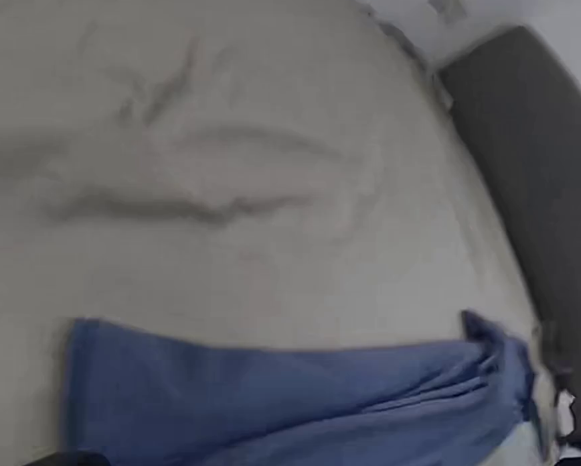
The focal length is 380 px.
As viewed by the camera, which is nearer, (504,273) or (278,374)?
(278,374)

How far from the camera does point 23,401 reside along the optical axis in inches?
5.01

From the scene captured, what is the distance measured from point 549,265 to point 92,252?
1187mm

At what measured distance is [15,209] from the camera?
162 mm

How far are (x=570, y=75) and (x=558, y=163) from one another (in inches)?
14.50

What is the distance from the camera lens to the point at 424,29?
1.299 meters

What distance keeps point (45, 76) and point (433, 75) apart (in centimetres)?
151.3

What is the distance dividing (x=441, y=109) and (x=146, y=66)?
1212mm

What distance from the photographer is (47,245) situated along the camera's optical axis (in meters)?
0.168

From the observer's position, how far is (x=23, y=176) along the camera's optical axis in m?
0.171

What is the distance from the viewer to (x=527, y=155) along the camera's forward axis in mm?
1105

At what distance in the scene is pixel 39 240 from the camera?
166 mm

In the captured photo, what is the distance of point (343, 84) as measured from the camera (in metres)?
0.581

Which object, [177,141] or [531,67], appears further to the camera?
[531,67]

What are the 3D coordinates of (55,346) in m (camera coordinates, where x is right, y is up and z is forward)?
(-0.110, -0.048, 0.150)

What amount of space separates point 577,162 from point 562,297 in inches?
17.31

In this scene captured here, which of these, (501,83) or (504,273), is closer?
(504,273)

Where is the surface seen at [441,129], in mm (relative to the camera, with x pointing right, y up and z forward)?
(431, 310, 1030)

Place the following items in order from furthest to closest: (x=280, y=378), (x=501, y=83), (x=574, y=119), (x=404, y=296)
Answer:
(x=501, y=83), (x=574, y=119), (x=404, y=296), (x=280, y=378)

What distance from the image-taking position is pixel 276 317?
257 mm

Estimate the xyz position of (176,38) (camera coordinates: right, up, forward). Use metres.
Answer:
(-0.109, 0.183, 0.322)

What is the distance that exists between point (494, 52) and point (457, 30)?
0.173 m

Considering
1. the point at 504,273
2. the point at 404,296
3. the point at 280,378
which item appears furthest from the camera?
the point at 504,273
